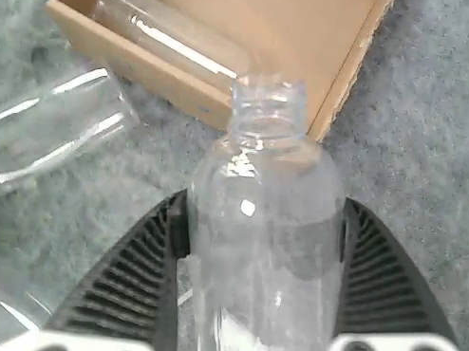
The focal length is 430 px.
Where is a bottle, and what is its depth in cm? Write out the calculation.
Position in the image: (267, 193)
Endpoints: (189, 221), (341, 221)
Size in the image = 341 − 189 = 152 px
Real size ≈ 4.4 cm
Distance from the camera = focal length × real size ÷ size in the image = 430 × 4.4 ÷ 152 = 12.4 cm
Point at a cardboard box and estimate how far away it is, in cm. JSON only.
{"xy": [305, 4], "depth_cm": 30.5}
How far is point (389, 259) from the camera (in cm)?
10.4
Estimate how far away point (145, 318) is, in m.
0.09
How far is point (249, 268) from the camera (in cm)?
11.9
